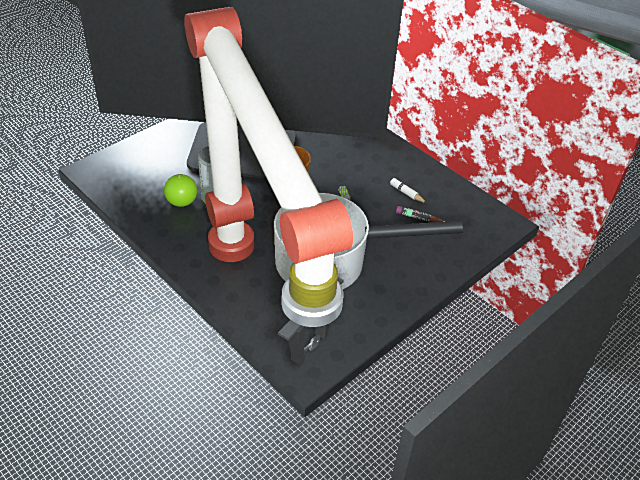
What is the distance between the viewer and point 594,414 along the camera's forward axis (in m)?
2.00

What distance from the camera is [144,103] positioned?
1569 millimetres

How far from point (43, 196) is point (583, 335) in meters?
1.83

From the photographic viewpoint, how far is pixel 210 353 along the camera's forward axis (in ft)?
6.85

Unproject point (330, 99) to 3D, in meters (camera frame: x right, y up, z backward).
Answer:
(0.021, 0.283, -1.518)

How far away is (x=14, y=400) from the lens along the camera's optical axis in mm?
1957

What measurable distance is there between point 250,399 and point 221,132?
0.96 m

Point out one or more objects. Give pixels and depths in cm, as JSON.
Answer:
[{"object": "marker", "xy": [417, 214], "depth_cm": 150.3}]

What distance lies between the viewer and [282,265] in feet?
4.46

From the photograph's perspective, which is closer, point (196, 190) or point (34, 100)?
point (196, 190)

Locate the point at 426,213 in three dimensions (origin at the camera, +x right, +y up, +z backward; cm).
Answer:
(21.3, 5.3, -150.4)

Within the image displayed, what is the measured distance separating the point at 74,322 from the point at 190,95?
2.985 ft

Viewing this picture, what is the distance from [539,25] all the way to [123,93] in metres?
0.92

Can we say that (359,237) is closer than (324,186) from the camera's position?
Yes

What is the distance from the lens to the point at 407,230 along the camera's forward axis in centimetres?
134.0

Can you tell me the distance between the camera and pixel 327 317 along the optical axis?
98.6 centimetres

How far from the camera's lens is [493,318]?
222.0 centimetres

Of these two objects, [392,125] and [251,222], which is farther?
[392,125]
